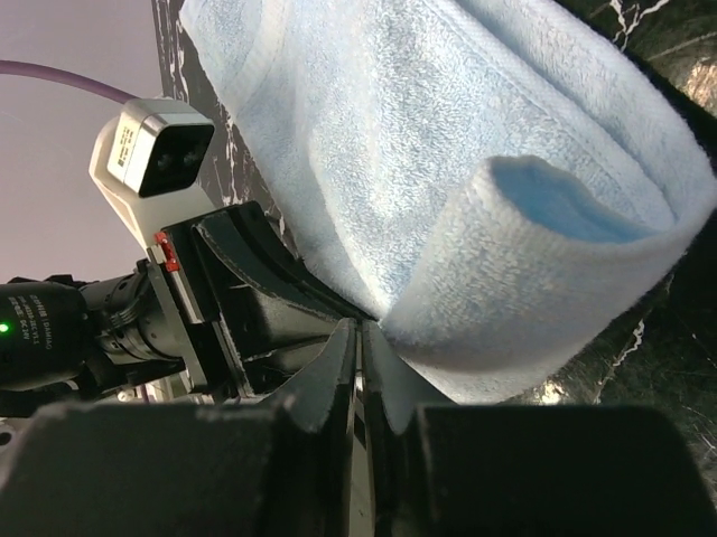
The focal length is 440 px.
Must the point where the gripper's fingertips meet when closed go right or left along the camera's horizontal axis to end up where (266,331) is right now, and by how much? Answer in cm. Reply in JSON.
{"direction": "left", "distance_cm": 4.7}

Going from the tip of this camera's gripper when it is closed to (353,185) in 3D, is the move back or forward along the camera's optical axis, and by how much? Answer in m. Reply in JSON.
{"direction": "forward", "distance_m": 0.060}

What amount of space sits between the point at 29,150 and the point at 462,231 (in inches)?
24.84

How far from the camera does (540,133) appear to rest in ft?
0.448

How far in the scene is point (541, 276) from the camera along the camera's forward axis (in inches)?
3.82

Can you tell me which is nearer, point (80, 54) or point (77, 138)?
point (80, 54)

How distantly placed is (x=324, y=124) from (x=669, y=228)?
0.161 m

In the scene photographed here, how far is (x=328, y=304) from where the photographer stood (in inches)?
9.06

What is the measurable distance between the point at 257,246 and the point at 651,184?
0.572 feet

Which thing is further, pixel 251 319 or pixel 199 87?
pixel 199 87

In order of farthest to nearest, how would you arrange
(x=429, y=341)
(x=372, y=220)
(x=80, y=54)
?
(x=80, y=54) > (x=372, y=220) > (x=429, y=341)

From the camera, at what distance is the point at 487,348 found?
12.1 centimetres

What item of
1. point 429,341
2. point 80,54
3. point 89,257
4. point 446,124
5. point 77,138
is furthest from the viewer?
point 89,257

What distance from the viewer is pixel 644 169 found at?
0.123 metres

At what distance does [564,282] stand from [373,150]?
0.389 feet

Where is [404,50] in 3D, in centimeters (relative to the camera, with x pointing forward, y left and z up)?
(17.2, -1.7, 8.8)

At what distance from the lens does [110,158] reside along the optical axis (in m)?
0.214

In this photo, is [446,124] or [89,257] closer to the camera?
[446,124]

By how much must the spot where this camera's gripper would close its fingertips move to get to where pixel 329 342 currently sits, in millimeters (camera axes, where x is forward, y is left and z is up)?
(-30, 7, 0)

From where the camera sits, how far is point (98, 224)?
0.625 metres

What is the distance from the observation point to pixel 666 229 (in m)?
0.114

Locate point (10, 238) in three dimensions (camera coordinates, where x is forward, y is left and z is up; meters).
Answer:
(0.573, 0.465, 0.046)

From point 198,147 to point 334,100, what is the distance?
7.5 centimetres

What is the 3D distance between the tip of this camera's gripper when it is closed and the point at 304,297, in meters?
0.077

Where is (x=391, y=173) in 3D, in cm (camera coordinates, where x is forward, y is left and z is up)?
(18.8, -1.2, 4.3)

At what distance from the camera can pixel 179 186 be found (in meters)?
0.235

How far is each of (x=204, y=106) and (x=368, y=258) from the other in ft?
1.117
